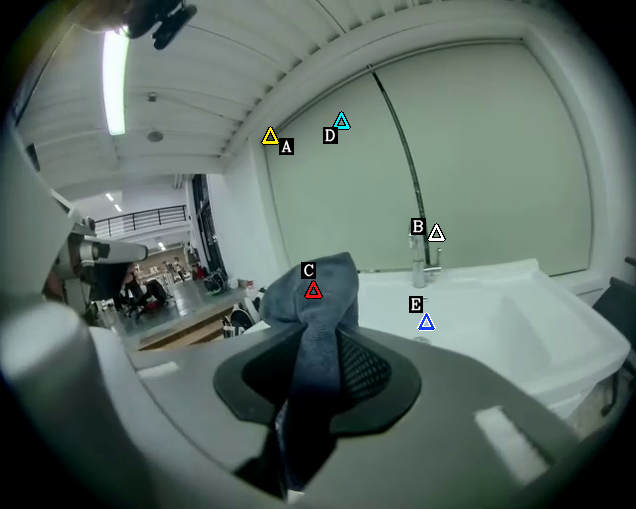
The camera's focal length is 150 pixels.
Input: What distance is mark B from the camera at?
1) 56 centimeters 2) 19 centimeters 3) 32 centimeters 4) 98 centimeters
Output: 4
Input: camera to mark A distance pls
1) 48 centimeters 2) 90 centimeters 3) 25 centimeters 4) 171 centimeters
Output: 4
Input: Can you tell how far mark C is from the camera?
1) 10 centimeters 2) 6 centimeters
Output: 1
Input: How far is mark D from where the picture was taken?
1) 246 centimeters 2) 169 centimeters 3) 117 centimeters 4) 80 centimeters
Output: 3
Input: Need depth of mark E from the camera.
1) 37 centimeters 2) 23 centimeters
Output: 1
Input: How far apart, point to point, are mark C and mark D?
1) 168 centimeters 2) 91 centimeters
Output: 1
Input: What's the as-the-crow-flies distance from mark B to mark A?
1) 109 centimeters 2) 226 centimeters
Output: 2
